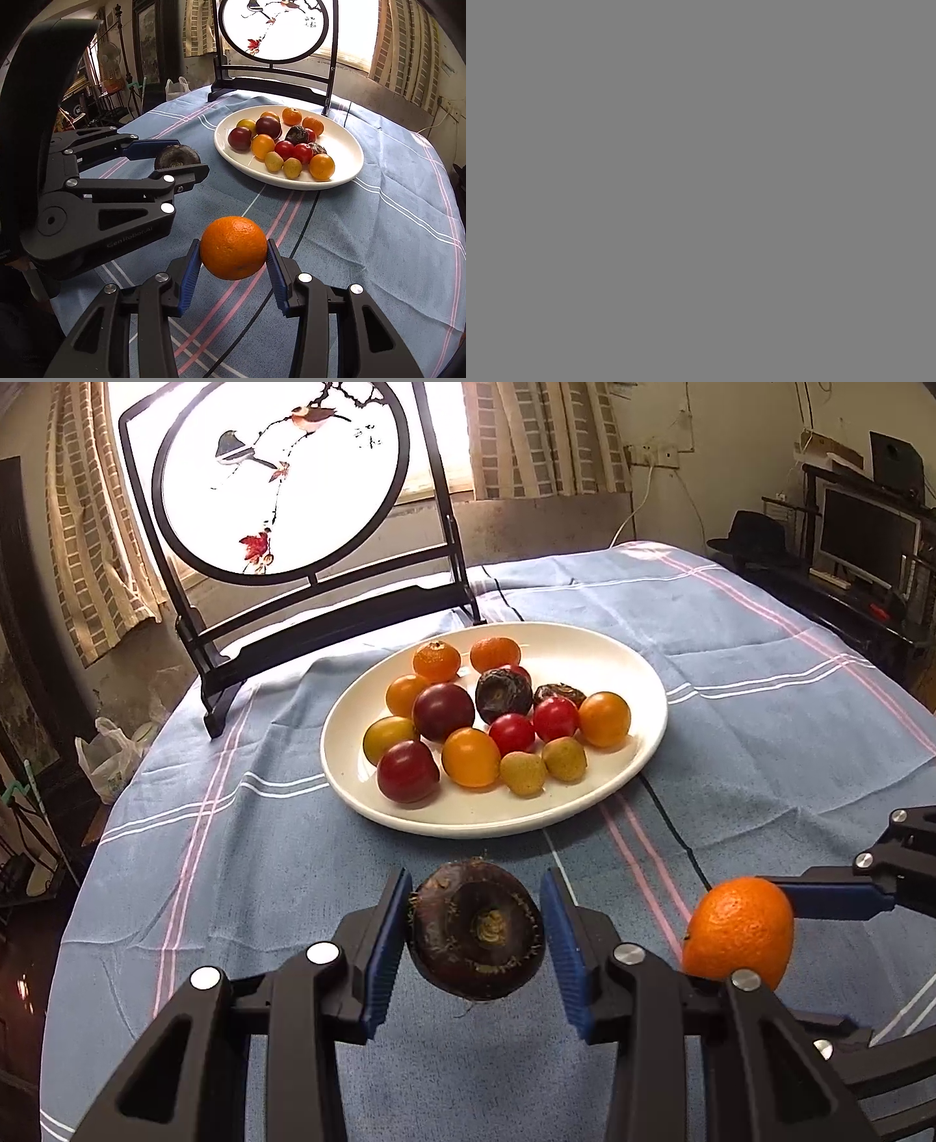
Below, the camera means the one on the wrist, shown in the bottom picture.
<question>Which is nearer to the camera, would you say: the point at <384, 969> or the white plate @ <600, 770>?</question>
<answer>The point at <384, 969> sits closer.</answer>
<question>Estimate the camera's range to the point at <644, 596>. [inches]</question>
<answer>Roughly 18.6 in from the viewpoint.</answer>
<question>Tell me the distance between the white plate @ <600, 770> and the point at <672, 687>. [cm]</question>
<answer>It comes to 13.4 cm.</answer>
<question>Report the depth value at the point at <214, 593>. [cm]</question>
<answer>Approximately 96.6 cm.</answer>
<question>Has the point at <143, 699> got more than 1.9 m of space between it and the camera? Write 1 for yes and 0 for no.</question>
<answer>0</answer>
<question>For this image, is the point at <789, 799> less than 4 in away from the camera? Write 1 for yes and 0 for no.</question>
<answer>0</answer>
